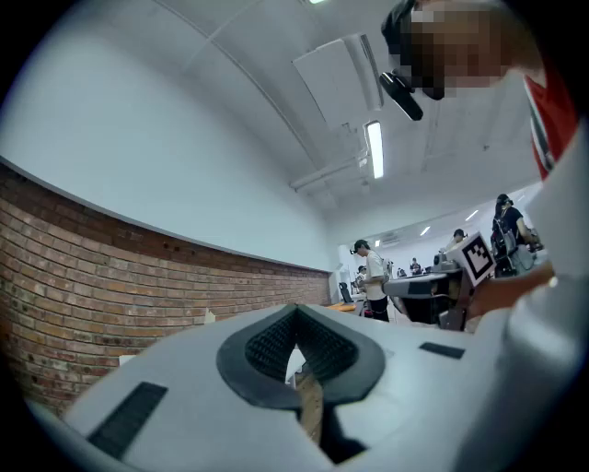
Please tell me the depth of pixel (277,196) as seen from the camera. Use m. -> approx. 1.85 m
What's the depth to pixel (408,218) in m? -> approx. 2.81 m
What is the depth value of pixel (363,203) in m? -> approx. 3.42 m
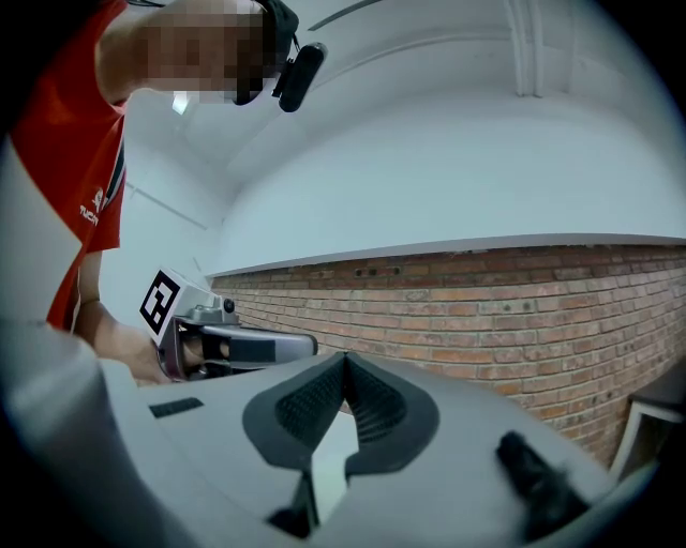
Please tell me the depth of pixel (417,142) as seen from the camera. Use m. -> approx. 0.76 m
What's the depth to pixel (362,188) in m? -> approx. 0.83 m
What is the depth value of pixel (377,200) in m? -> approx. 0.75 m
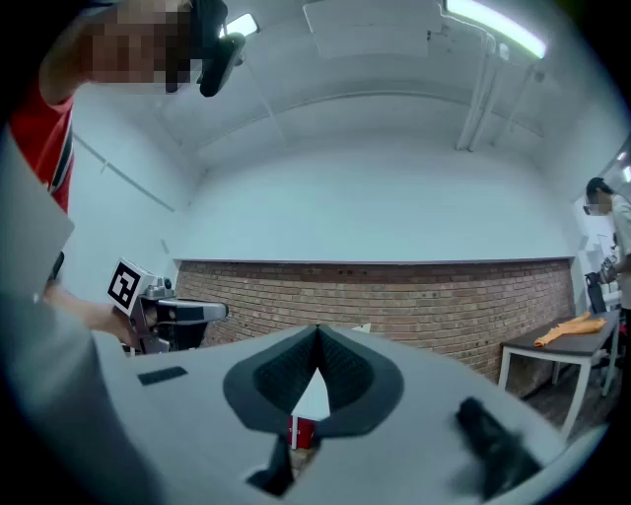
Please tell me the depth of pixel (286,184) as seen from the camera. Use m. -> approx. 1.48 m
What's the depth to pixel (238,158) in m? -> approx. 2.05 m
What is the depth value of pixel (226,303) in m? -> approx. 1.35 m
